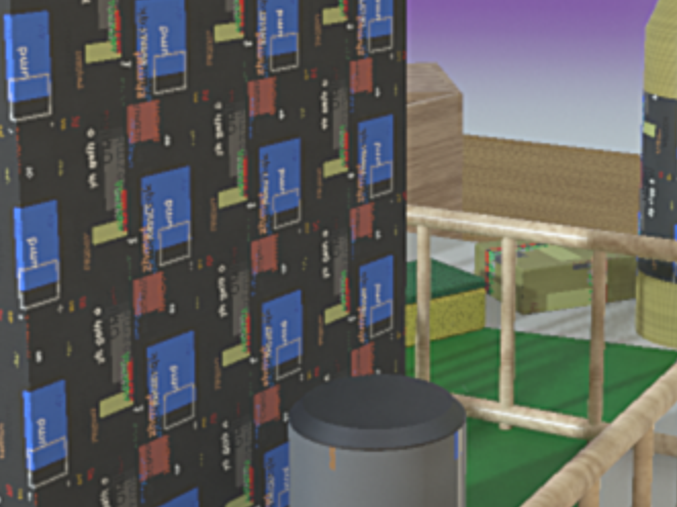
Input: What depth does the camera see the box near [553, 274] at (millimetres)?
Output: 978 mm
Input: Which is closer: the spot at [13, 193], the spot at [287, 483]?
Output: the spot at [13, 193]
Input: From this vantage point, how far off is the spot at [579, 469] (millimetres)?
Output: 480 mm
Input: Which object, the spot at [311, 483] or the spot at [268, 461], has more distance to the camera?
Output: the spot at [268, 461]
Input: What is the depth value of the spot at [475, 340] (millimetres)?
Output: 931 mm
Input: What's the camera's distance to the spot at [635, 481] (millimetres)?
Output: 539 mm
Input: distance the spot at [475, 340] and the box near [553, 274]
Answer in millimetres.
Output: 81 mm
